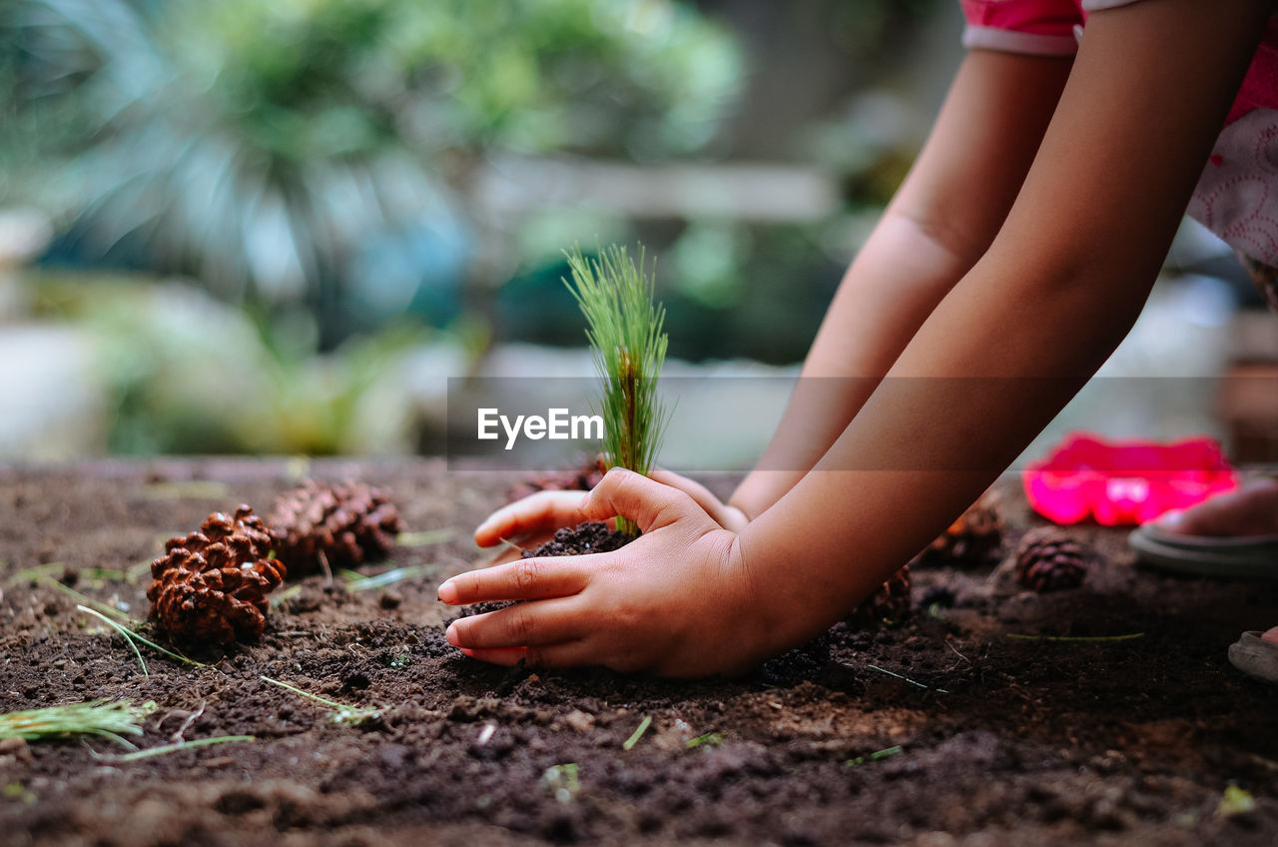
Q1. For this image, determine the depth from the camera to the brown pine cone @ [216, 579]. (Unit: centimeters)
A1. 45.3 centimetres.

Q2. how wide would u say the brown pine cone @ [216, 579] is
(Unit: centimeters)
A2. 5.5 centimetres.

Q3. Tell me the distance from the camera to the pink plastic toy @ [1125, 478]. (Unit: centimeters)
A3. 66.1 centimetres.

